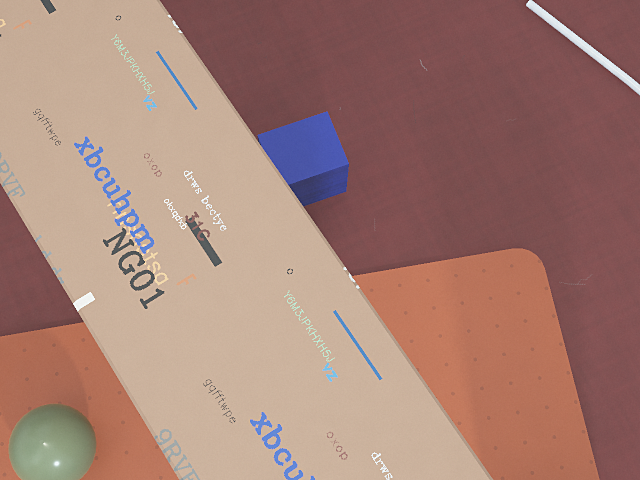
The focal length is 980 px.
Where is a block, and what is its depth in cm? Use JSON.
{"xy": [308, 158], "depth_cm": 48.5}
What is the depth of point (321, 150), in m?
0.486
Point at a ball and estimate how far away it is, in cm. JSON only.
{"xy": [52, 444], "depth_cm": 44.0}
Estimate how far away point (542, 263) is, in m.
0.508
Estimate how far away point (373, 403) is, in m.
0.215
